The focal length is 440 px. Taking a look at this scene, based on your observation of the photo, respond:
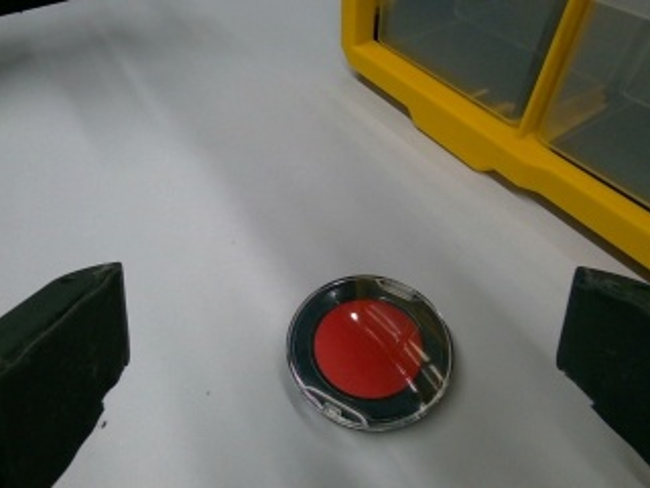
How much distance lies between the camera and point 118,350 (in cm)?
8.4

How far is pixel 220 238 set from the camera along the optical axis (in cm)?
21.2

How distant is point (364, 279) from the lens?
0.609ft

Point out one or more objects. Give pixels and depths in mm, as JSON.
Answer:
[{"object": "round compact", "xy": [368, 352], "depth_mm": 166}]

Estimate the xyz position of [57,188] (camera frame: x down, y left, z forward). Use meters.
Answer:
(-0.031, 0.150, 0.238)

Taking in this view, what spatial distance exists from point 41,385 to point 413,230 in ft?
0.57

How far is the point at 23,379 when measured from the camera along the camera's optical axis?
0.06 m

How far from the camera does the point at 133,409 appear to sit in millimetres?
159

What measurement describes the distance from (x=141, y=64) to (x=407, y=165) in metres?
0.22

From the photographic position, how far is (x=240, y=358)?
0.17 m

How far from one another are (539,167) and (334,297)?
4.46 inches

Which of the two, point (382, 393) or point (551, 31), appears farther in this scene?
point (551, 31)

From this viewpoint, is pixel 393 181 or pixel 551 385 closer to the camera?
pixel 551 385

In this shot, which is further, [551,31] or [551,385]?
[551,31]

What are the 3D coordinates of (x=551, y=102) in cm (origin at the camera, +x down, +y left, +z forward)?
(-6.2, -10.0, 20.0)

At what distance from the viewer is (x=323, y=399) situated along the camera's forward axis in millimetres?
155

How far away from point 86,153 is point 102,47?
14.0 centimetres

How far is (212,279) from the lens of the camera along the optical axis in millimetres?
196
